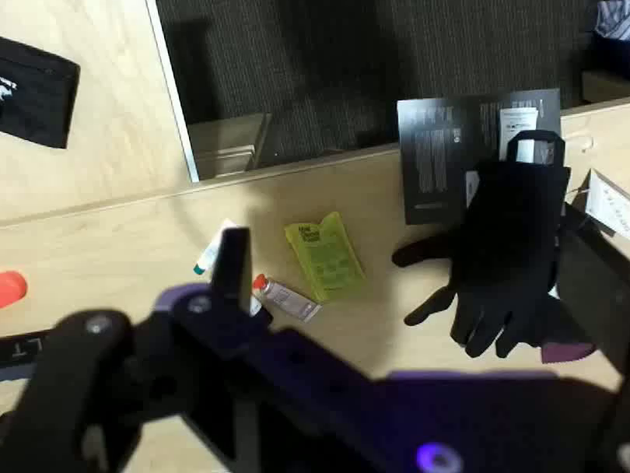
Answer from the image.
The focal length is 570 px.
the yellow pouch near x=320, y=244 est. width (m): 0.057
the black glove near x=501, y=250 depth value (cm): 54.9
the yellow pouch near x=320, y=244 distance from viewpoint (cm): 60.6
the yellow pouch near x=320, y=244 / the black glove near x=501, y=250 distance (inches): 7.1
